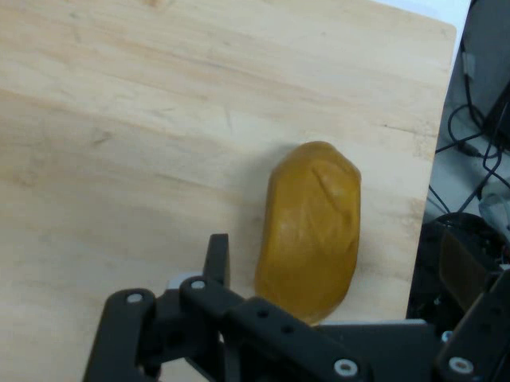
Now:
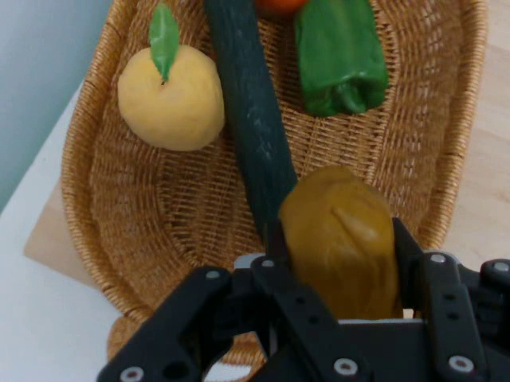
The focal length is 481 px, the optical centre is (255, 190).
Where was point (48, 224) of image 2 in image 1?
out of view
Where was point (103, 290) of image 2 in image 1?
out of view
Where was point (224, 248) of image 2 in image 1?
out of view
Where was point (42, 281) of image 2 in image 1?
out of view
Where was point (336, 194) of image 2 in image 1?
moved
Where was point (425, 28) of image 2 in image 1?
out of view
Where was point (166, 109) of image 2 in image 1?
out of view
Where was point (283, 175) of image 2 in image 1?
out of view
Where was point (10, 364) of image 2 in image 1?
out of view
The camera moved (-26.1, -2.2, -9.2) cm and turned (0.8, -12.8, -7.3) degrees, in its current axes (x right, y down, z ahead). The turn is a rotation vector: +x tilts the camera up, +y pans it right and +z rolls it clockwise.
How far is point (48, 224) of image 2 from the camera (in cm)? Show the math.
Same point in image 1: out of view, so can't triangulate
Estimated depth ≈ 40.1 cm
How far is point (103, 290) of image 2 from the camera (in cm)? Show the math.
Same point in image 1: out of view, so can't triangulate
Estimated depth ≈ 32.1 cm
